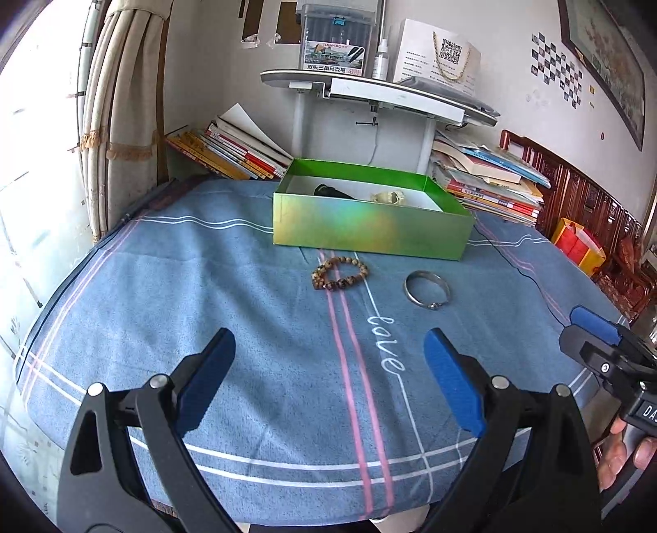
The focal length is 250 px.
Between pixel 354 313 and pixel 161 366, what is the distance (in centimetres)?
18.7

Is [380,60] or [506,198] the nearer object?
[380,60]

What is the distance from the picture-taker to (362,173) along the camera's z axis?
0.468 metres

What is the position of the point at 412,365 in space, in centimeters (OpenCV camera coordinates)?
(7.3, 9.1, 19.7)

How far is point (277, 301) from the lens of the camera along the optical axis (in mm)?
246

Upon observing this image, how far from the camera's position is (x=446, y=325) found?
23.9 cm

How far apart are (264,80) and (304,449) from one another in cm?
49.3

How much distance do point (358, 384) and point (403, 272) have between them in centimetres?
17.0

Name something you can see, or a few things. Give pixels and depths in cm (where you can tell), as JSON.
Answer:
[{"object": "bangle", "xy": [426, 288]}, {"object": "box", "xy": [369, 230], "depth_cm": 31.6}, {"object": "bead bracelet", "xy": [338, 272]}, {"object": "cloth", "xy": [205, 327], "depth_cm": 20.4}]

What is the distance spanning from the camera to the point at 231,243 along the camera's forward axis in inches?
12.56

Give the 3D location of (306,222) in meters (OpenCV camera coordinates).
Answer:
(-0.026, -0.047, 0.309)

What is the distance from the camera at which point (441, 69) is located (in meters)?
0.428

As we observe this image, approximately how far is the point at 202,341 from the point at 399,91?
17.23 inches

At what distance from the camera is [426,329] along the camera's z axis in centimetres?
23.3

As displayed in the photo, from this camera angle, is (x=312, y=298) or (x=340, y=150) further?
(x=340, y=150)

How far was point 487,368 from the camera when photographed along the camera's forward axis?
192mm

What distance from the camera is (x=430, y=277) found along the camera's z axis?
0.992 ft

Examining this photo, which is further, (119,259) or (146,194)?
(146,194)
